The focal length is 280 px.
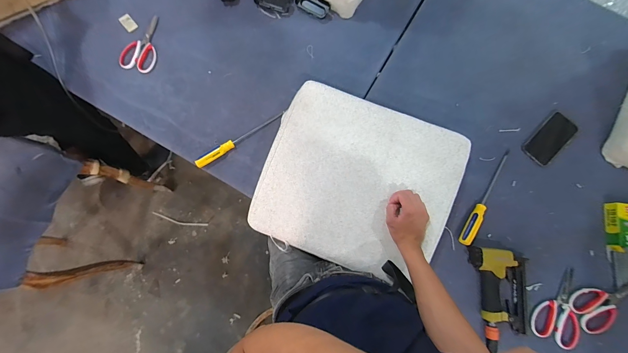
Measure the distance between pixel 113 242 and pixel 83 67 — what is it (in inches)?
44.49

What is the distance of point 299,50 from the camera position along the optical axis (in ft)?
2.813

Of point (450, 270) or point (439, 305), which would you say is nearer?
point (439, 305)

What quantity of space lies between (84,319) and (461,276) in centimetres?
192.6

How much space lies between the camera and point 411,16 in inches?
35.49

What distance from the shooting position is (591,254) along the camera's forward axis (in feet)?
2.480

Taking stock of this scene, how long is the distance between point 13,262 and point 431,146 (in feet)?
4.386

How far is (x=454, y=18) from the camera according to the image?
0.912 m

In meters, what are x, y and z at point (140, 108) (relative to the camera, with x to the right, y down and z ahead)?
(-0.524, -0.205, 0.833)

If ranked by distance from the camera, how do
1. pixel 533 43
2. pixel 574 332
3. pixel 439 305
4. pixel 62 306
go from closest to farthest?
pixel 439 305 < pixel 574 332 < pixel 533 43 < pixel 62 306

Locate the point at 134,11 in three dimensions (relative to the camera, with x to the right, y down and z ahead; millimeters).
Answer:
(-593, -545, 910)

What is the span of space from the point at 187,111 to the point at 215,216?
0.845 m

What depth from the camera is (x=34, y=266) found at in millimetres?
1588

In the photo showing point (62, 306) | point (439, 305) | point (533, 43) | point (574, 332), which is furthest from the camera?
point (62, 306)

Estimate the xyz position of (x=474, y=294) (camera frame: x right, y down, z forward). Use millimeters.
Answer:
(417, 308, 716)

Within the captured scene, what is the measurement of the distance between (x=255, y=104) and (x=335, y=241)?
463mm

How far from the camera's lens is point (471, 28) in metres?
0.891

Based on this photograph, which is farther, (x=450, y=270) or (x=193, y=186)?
(x=193, y=186)

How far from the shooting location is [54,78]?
0.841 meters

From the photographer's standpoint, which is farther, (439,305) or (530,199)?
(530,199)

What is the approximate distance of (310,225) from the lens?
67.7 cm

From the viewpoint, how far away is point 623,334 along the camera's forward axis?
703 millimetres

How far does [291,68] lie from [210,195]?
1.053m
